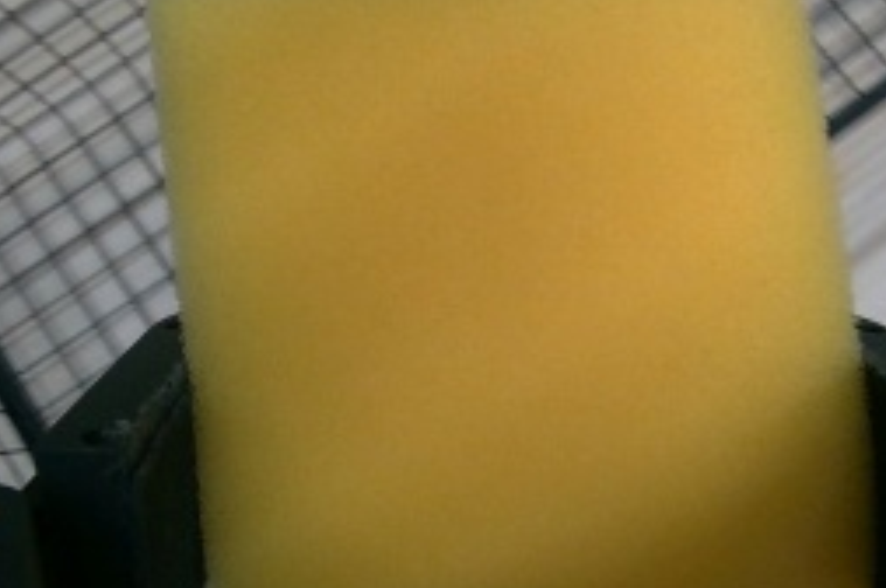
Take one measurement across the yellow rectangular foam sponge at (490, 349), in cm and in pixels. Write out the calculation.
True span ~ 6.7 cm
Opposite edges: (198, 382), (849, 309)
Span in pixels = sqrt((849 - 198)**2 + (382 - 309)**2) = 655 px
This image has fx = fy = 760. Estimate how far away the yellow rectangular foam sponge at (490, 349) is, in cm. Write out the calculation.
Depth = focal length * true span / span in pixels = 760 * 6.7 / 655 = 7.8 cm
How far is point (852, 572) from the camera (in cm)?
7.8
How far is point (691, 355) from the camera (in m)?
0.075
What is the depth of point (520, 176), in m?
0.075
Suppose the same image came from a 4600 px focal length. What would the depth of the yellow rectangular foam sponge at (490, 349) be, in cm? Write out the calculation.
Depth = focal length * true span / span in pixels = 4600 * 6.7 / 655 = 47.1 cm
